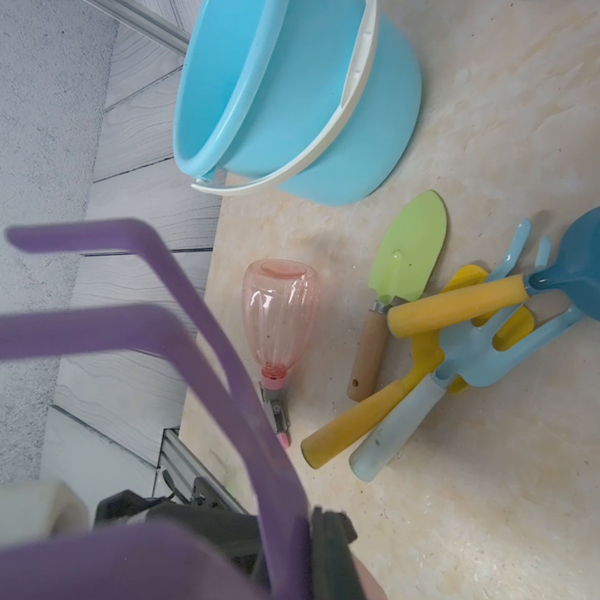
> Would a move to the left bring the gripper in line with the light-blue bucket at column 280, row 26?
Yep
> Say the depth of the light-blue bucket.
229 mm
